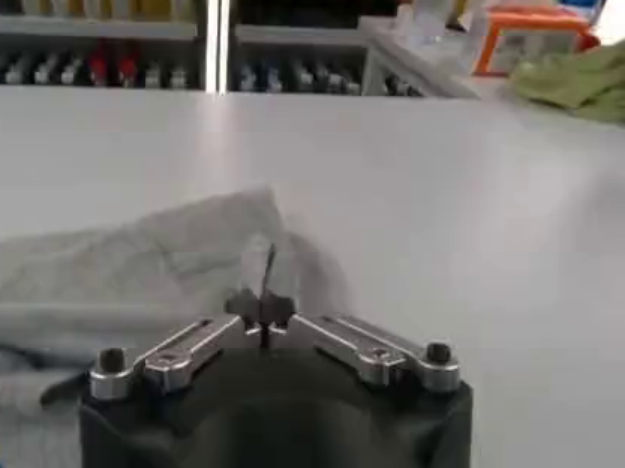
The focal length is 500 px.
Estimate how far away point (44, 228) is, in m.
0.324
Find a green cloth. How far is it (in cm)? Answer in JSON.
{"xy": [592, 83], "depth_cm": 61.0}
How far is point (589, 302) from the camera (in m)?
0.296
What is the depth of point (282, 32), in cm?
125.4
